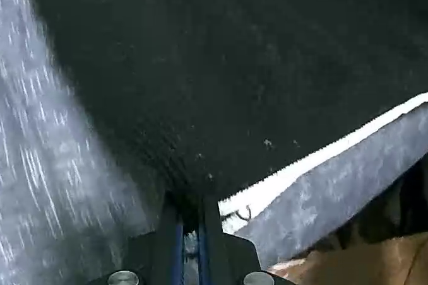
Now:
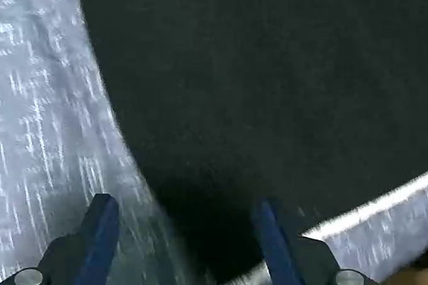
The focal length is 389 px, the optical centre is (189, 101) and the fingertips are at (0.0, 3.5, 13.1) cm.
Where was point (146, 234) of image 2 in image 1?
[81, 210]
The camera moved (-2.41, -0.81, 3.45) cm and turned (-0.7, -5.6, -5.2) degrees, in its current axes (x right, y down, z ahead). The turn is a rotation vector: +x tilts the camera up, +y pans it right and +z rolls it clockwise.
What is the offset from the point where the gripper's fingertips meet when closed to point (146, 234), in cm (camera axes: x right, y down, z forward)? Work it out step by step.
Same point in image 1: (81, 210)
Lens distortion: small
Corrected for the turn = (81, 210) rotated by (0.7, 5.6, 5.2) degrees = (112, 194)
Shift in y = 194 - 234 = -40 px
Pixels from centre = 194 - 101 = 93 px
Depth = (focal length · move down - pixels from centre · move ahead) / shift = (389 · (-0.81) - 93 · 3.45) / (-40) = (-315.09 - 320.85) / (-40) = -635.94 / (-40) = 15.9 cm
Right of the camera ≈ -1.9 cm
Down from the camera ≈ 5.7 cm
From the fingertips = (right, down, depth) - fingertips = (-1.9, 5.7, 15.9) - (0.0, 3.5, 13.1) = (-1.9, 2.2, 2.8) cm
Between the fingers? no
